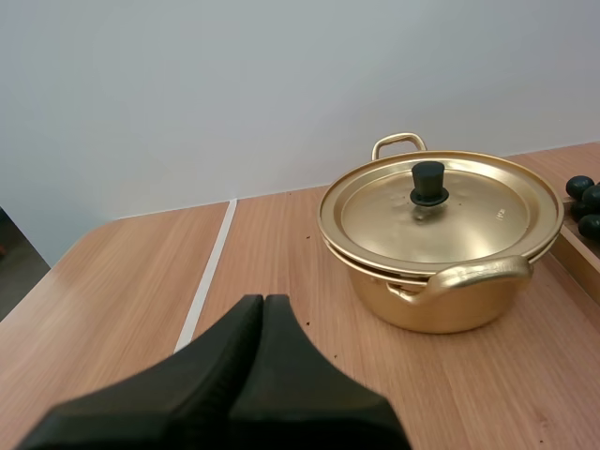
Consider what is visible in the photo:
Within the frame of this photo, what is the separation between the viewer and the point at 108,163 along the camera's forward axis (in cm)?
48.0

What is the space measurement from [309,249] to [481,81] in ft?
0.92

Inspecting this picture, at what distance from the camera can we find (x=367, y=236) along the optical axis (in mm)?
258

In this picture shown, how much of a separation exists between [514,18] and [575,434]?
0.39 m

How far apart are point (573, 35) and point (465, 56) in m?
0.11

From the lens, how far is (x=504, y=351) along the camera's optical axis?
0.24 m

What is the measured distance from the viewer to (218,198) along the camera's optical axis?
51.0 centimetres

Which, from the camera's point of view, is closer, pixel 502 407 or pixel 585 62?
pixel 502 407

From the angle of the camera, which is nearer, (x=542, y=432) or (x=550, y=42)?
(x=542, y=432)

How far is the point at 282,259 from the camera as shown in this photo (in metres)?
0.37

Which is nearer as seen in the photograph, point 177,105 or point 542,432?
point 542,432

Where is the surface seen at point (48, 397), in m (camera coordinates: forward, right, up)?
(0.280, -0.201, -0.134)

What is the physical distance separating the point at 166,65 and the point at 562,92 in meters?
0.46

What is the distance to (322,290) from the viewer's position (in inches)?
12.79

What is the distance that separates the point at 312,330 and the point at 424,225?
0.12 meters

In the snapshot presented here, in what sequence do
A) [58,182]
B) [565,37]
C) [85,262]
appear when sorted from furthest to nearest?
1. [58,182]
2. [85,262]
3. [565,37]

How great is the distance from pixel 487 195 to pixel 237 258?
24.7 centimetres

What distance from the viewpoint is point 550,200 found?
24.8 cm

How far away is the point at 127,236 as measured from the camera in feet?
1.58

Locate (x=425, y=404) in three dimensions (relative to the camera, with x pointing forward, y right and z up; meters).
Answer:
(0.222, 0.073, -0.111)

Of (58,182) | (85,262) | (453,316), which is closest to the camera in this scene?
(453,316)

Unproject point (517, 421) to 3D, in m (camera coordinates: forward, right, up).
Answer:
(0.204, 0.119, -0.112)

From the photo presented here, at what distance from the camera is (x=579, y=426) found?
0.20m
